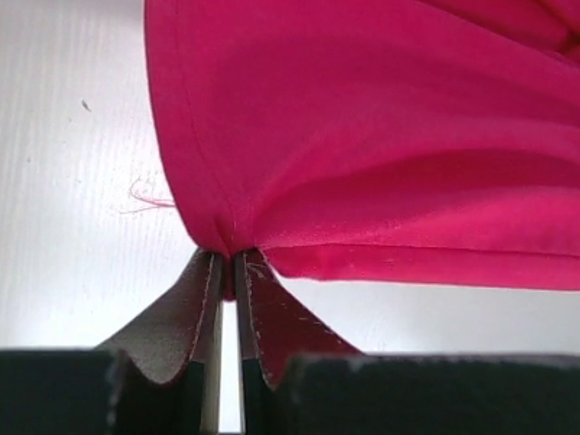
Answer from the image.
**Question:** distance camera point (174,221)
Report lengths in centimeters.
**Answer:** 39 cm

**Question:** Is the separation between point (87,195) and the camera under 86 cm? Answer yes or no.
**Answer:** Yes

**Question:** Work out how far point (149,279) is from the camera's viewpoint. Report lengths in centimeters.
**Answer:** 40 cm

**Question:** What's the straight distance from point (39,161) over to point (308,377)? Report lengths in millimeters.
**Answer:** 347 mm

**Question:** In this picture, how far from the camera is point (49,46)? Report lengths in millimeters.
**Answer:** 310 mm

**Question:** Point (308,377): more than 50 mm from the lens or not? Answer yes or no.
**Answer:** No

